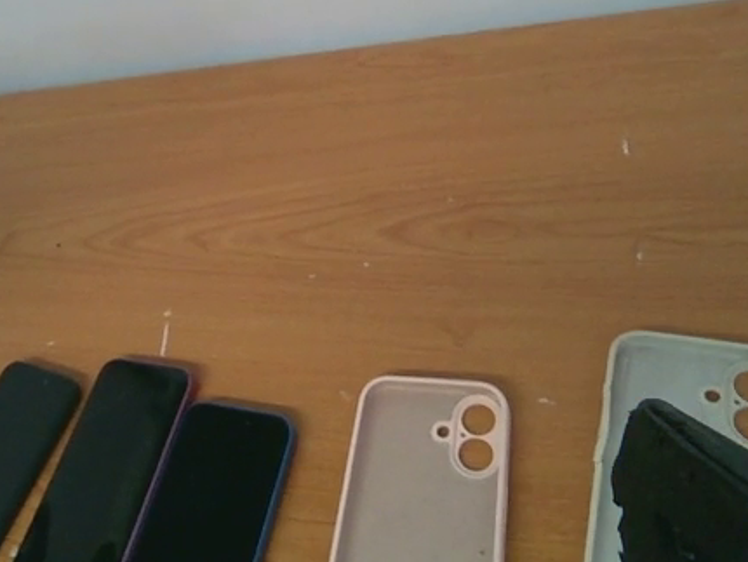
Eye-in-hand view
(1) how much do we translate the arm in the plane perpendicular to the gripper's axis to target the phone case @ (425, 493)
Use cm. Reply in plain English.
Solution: Shift 6.4 cm right and 20.6 cm down.
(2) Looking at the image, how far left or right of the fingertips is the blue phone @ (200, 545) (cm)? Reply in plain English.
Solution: 4.5 cm left, roughly.
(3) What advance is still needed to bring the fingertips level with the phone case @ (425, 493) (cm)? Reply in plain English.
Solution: Around 14.8 cm to go.
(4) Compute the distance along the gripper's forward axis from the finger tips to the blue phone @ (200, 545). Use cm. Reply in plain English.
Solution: Roughly 14.6 cm.
